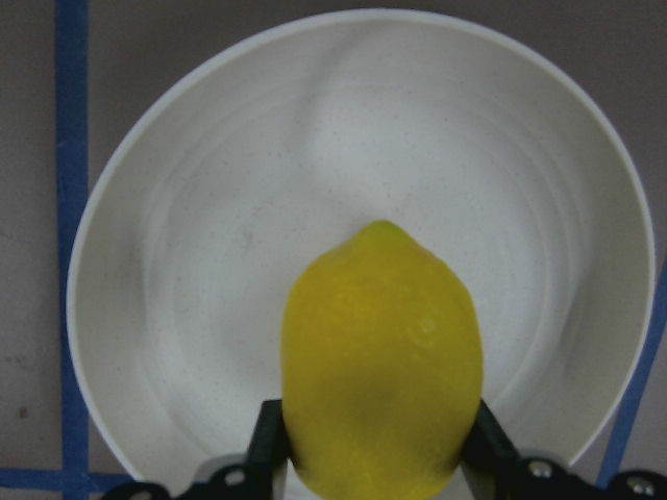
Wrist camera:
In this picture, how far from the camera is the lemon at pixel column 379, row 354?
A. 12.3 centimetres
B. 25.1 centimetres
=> A
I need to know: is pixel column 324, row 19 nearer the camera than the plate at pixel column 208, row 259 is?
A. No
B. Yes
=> B
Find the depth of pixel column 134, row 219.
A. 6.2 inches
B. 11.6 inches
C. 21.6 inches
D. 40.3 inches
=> A
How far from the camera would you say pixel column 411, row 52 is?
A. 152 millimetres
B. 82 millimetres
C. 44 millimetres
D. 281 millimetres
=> A
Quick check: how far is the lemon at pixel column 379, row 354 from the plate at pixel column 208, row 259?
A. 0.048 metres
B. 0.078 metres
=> B
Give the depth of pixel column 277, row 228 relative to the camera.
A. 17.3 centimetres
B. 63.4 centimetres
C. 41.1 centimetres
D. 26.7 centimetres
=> A
